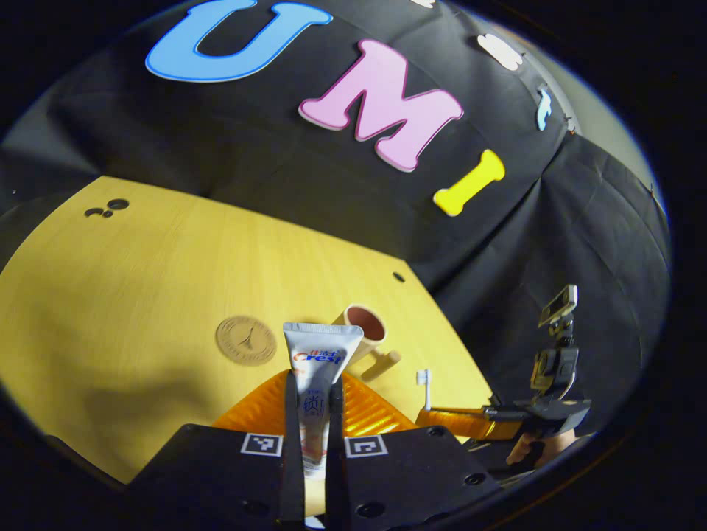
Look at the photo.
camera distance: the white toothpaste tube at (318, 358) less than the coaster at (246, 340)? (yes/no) yes
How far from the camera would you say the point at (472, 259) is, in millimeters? It's 920 mm away.
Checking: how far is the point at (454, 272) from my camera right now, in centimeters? Approximately 96.9 cm.
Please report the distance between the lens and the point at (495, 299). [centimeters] Looks like 88.2 cm.
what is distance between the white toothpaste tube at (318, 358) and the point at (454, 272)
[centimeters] Close to 97.0 cm.
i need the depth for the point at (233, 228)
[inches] That's 19.9 in.
